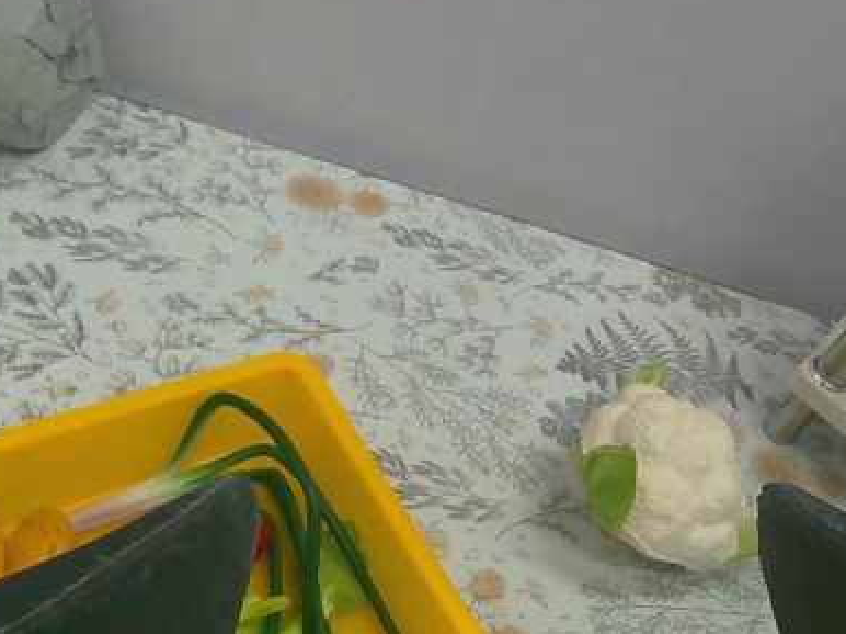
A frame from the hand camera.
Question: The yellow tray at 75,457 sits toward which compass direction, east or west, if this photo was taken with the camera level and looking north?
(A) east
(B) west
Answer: B

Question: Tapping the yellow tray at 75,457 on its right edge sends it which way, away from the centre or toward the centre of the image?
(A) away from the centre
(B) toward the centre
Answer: A

